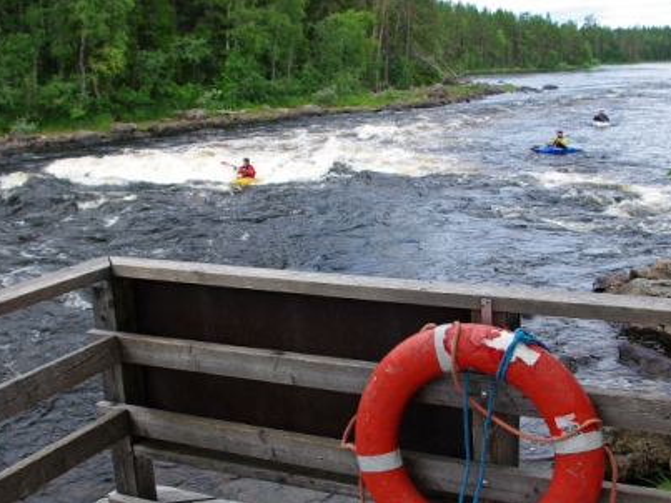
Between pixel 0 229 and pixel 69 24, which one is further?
pixel 69 24

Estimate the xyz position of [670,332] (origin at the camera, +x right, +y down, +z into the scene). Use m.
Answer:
(3.58, 0.86, 8.55)

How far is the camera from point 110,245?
14.1 metres

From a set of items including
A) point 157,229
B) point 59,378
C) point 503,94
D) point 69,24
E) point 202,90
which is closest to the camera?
point 59,378

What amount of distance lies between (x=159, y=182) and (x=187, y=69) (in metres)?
29.0

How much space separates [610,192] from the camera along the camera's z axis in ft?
59.2

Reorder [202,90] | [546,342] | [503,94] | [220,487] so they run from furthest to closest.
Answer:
[503,94] > [202,90] > [546,342] > [220,487]

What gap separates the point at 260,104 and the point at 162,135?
13.2m

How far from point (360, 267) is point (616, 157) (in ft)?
43.6

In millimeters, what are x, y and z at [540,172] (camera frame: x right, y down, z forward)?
(5380, -2071, 21292)

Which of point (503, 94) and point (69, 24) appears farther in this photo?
point (503, 94)

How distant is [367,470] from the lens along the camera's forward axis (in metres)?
2.45

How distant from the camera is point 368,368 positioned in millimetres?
2497

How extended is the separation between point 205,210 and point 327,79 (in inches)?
1461

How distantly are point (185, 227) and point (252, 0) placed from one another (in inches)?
1410

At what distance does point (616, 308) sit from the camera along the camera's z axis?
221 cm

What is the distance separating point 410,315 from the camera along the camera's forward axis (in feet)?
8.20

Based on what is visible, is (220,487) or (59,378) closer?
(59,378)

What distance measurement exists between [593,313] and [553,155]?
22.7 metres

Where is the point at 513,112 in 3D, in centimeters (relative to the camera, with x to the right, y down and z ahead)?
(908, -707, 4150)

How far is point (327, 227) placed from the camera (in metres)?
15.5

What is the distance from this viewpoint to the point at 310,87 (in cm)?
5043

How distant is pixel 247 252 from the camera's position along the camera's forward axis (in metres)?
13.6
